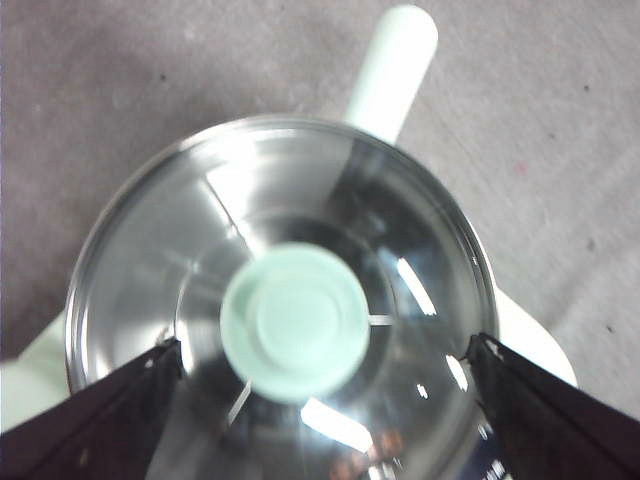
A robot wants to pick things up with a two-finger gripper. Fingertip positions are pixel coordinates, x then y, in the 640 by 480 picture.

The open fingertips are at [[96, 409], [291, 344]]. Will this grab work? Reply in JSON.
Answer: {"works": false, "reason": "finger_hits_object"}

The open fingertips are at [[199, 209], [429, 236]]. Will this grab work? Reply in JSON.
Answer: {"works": false, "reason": "misses"}

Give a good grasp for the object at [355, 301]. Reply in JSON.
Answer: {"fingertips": [[251, 425], [343, 232]]}

